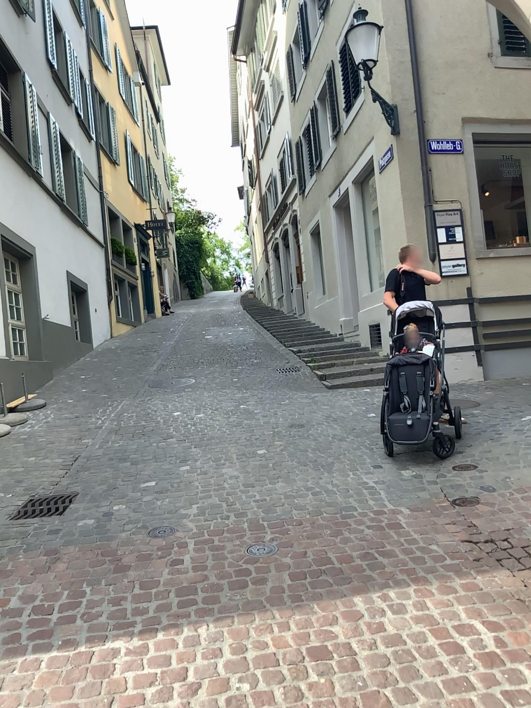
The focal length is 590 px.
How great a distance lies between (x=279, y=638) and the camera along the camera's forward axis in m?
2.45

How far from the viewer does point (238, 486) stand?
432 centimetres

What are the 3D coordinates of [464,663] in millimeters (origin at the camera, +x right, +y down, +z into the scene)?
(752, 1192, 2213)

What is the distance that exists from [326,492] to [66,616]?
1.96 meters

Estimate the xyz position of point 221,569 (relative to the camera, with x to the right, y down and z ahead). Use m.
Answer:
(-0.22, 1.17, 3.08)

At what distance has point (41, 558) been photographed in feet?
10.9

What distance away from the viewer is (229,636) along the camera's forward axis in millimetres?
2494

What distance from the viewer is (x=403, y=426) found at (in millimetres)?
4723

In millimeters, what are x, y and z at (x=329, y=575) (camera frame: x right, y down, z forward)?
(326, 1149, 2959)

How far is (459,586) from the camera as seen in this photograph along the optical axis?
9.16ft

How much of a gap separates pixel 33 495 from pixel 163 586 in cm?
206

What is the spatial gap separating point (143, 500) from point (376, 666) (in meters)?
2.36

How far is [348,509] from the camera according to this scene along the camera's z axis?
384 centimetres

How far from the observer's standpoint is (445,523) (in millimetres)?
3553

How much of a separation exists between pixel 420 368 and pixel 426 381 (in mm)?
133

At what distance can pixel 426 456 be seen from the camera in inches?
185

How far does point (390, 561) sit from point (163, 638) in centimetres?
124
